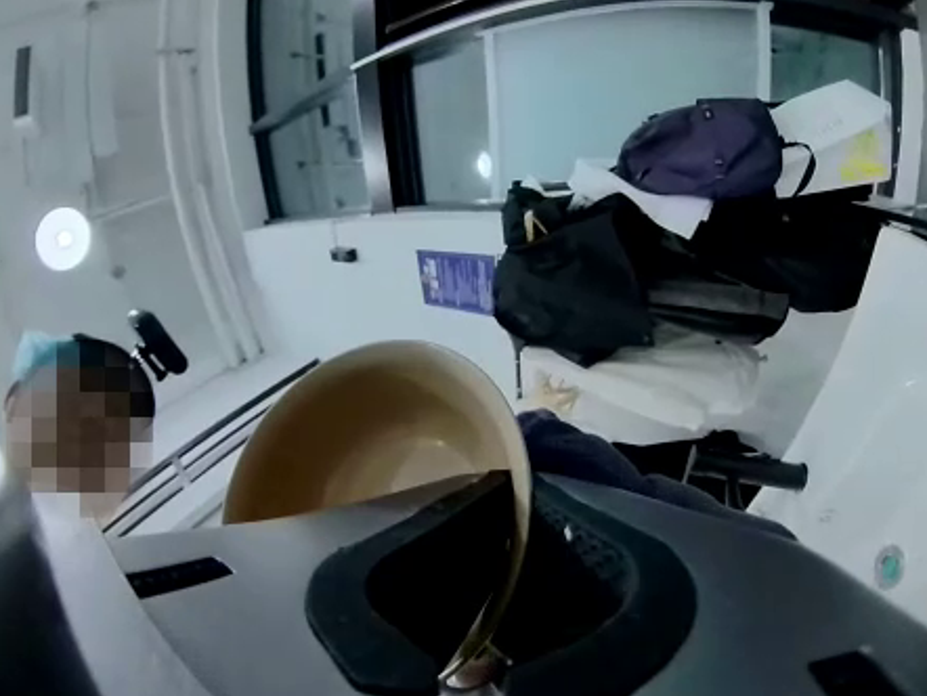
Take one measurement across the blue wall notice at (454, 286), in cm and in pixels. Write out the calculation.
Real span ≈ 26.6 cm
Opposite edges: (452, 309), (457, 255)
Span in pixels = √((457 − 452)² + (309 − 255)²) = 54 px
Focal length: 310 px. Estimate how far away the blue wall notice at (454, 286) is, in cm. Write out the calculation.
Distance = focal length × real span / span in pixels = 310 × 26.6 / 54 = 152.7 cm
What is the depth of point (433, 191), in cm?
179.3
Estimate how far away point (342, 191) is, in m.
2.161
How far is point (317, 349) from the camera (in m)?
2.450
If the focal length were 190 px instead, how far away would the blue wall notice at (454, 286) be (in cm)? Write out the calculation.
Distance = focal length × real span / span in pixels = 190 × 26.6 / 54 = 93.6 cm
